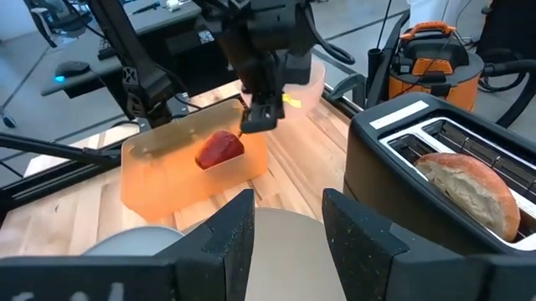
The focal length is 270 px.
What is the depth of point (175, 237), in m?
0.420
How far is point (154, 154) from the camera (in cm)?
59.1
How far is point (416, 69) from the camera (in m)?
1.336
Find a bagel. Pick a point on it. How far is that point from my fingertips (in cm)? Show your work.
Where the fingertips would meet: pixel (292, 198), depth ≈ 10.9 cm
Bagel: pixel (469, 196), depth ≈ 21.6 cm
Ahead = object depth - fingertip depth = 21.6 - 10.9 = 10.7 cm
Right of the fingertips ≈ 15.1 cm
Down from the fingertips ≈ 1.7 cm
Total distance = √(ahead² + right² + down²) = √(10.7² + 15.1² + 1.7²) = 18.6 cm
